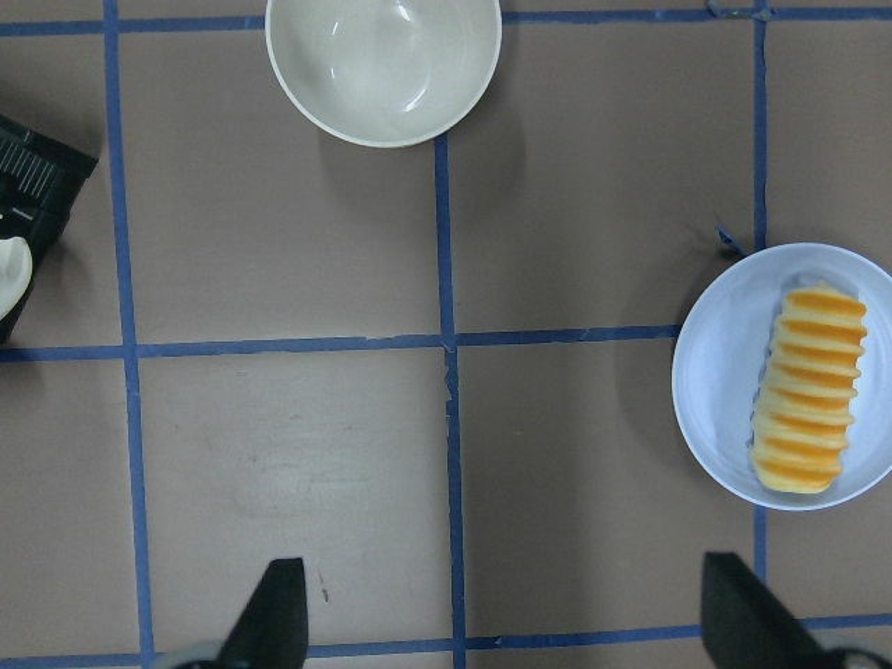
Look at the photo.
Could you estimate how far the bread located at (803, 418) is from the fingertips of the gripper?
I estimate 382 millimetres.
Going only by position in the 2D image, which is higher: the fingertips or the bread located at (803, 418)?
The bread located at (803, 418) is higher in the 2D image.
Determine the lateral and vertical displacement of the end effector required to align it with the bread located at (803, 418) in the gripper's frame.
It's 236 millimetres right and 34 millimetres down.
